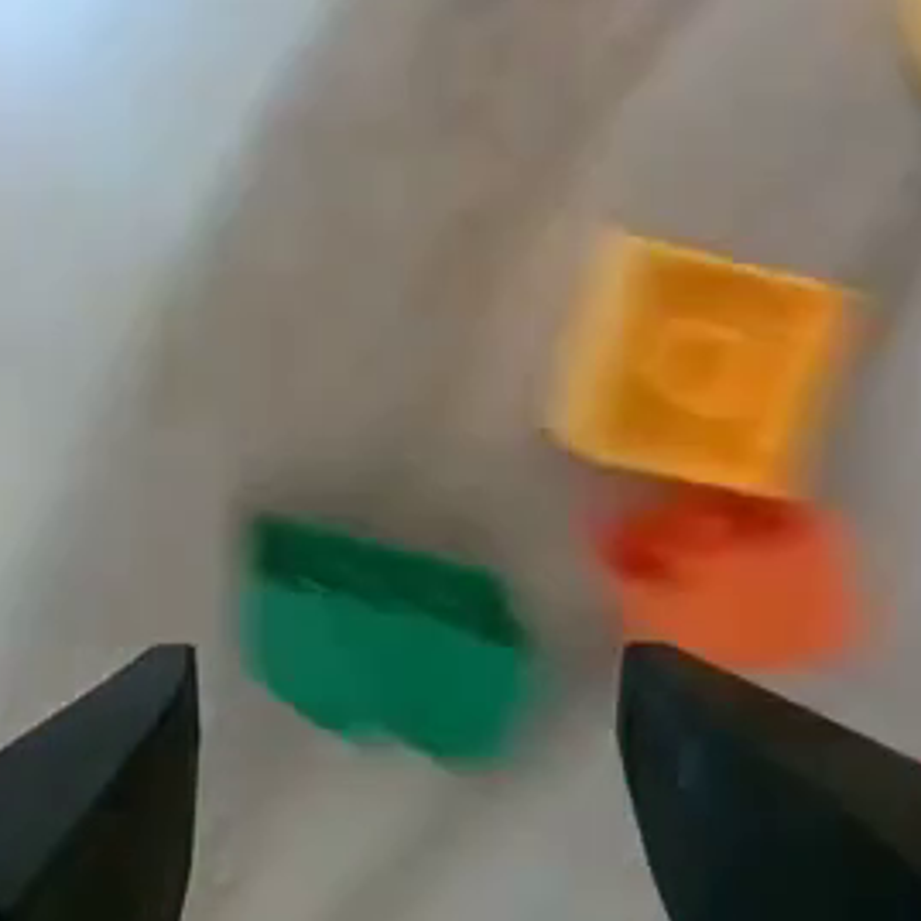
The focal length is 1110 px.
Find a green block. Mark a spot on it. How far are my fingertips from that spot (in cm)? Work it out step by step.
Where the fingertips would meet: at (407, 701), depth ≈ 11.0 cm
Green block: at (385, 635), depth ≈ 17.3 cm
Forward = object depth - fingertip depth = 17.3 - 11.0 = 6.3 cm
Right of the fingertips ≈ 0.2 cm
Down from the fingertips ≈ 0.1 cm
Distance = √(forward² + right² + down²) = √(6.3² + 0.2² + 0.1²) = 6.3 cm
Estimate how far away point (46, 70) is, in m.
0.165
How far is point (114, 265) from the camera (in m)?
0.176
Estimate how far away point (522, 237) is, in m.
0.174
